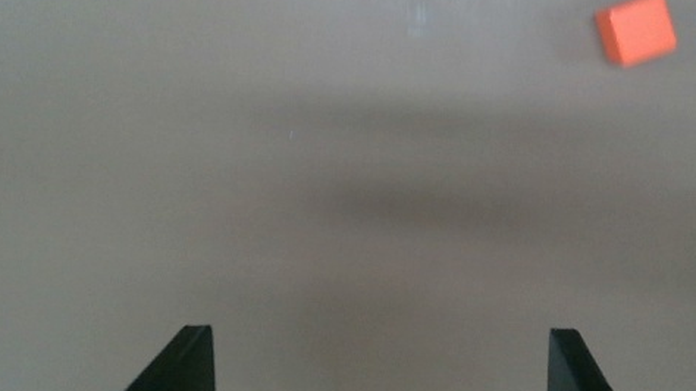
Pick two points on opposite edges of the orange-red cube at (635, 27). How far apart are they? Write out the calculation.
Actual span ≈ 5.4 cm
Edge pixels: (628, 1), (645, 60)
Span in the image = √((645 - 628)² + (60 - 1)²) = 61 px
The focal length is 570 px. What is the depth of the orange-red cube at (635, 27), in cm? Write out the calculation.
Depth = focal length × actual span / span in the image = 570 × 5.4 / 61 = 50.5 cm
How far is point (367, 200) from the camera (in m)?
0.587
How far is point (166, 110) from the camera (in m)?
0.579
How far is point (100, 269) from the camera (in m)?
0.614
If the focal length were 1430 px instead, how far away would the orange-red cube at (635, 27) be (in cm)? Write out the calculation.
Depth = focal length × actual span / span in the image = 1430 × 5.4 / 61 = 126.6 cm
